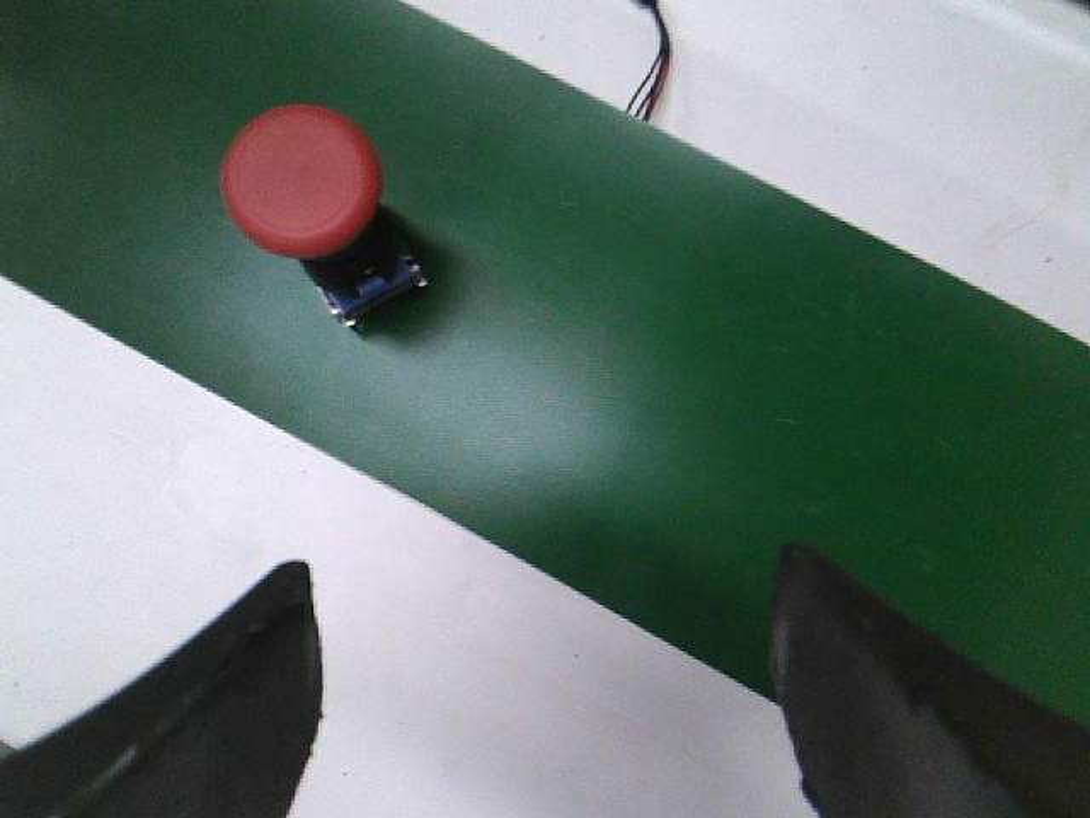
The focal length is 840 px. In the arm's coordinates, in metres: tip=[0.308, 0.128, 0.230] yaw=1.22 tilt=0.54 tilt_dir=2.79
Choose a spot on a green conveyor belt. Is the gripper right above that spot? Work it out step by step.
Green conveyor belt: at (656, 375)
Spot straight below the gripper: (561, 578)
Error right in the picture ~ 0.032 m
Error up in the picture ~ 0.063 m
Picture right, in the arm's axes = (cos(yaw), sin(yaw)) = (cos(1.22), sin(1.22)) = (0.344, 0.939)
Picture up, in the arm's axes = (-sin(yaw), cos(yaw)) = (-0.939, 0.344)
Move = error right * picture right + error up * picture up = 0.032 * (0.344, 0.939) + 0.063 * (-0.939, 0.344) = (-0.048, 0.052) m
New position = tip + move = (0.308, 0.128) + (-0.048, 0.052) = (0.260, 0.180) m
Length of the move = sqrt((-0.048)**2 + 0.052**2) = 0.071 m
Lined up (within 0.02 m)? 0.071 >= 0.02, so no
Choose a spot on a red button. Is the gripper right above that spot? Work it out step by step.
Red button: at (300, 179)
Spot straight below the gripper: (561, 578)
Error right in the picture ~ -0.055 m
Error up in the picture ~ 0.093 m
Picture right, in the arm's axes = (cos(yaw), sin(yaw)) = (cos(1.22), sin(1.22)) = (0.344, 0.939)
Picture up, in the arm's axes = (-sin(yaw), cos(yaw)) = (-0.939, 0.344)
Move = error right * picture right + error up * picture up = -0.055 * (0.344, 0.939) + 0.093 * (-0.939, 0.344) = (-0.106, -0.020) m
New position = tip + move = (0.308, 0.128) + (-0.106, -0.020) = (0.202, 0.108) m
Length of the move = sqrt((-0.106)**2 + (-0.020)**2) = 0.108 m
Lined up (within 0.02 m)? 0.108 >= 0.02, so no
